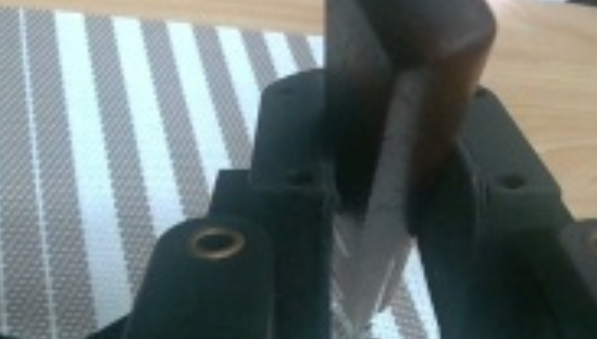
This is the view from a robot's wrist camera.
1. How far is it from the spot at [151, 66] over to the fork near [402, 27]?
21.3 cm
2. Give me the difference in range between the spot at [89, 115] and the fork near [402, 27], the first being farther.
17.6 cm
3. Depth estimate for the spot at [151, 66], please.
27.1 cm
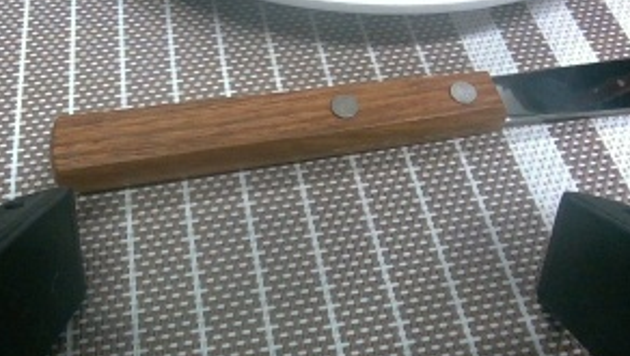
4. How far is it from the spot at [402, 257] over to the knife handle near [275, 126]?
3.9 cm
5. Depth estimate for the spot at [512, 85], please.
12.1 cm
